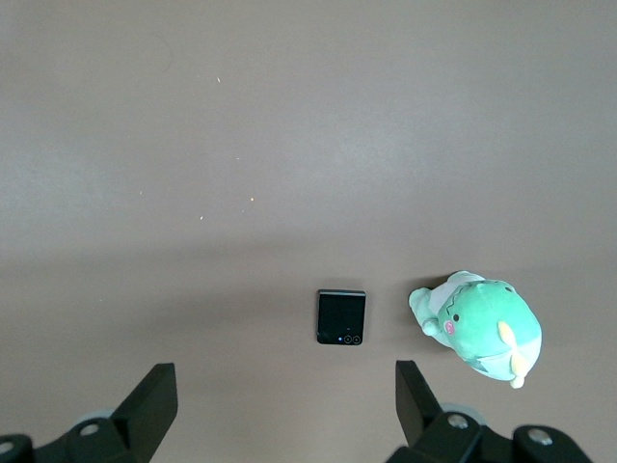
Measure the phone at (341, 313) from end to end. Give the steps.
Physical span: about 8.6 cm
Edges: (340, 344), (342, 290)
Span in the image = sqrt((342 - 340)^2 + (344 - 290)^2) = 54 px
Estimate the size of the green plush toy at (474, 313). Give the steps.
Physical span: about 14.2 cm
Edges: (438, 287), (536, 359)
Span in the image = sqrt((536 - 438)^2 + (359 - 287)^2) = 122 px
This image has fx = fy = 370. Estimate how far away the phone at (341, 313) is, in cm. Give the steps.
Depth = focal length * physical span / span in the image = 370 * 8.6 / 54 = 58.9 cm
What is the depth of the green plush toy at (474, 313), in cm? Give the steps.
Depth = focal length * physical span / span in the image = 370 * 14.2 / 122 = 43.1 cm
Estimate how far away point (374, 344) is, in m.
0.585
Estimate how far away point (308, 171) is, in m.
0.552
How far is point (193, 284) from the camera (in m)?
0.574
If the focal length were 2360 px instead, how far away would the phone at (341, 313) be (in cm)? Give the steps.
Depth = focal length * physical span / span in the image = 2360 * 8.6 / 54 = 375.9 cm
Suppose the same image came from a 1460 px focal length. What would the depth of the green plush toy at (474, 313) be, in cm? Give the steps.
Depth = focal length * physical span / span in the image = 1460 * 14.2 / 122 = 169.9 cm
